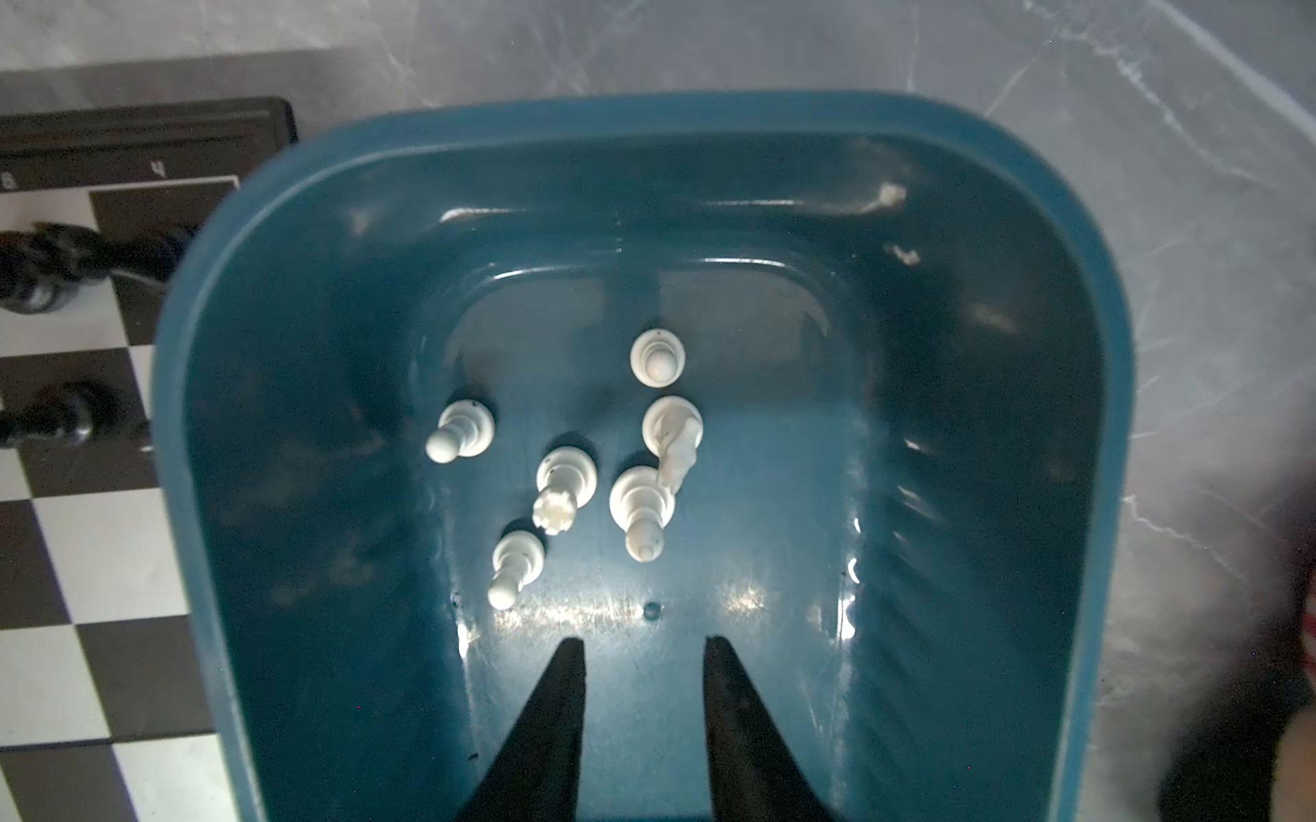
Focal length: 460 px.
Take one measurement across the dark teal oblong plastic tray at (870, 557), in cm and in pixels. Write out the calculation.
Actual size ≈ 16.2 cm
Opposite edges: (157, 457), (1123, 457)
Size in the image = 1123 - 157 = 966 px
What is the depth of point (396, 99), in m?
0.127
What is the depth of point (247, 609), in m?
0.086
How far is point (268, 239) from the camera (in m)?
0.073
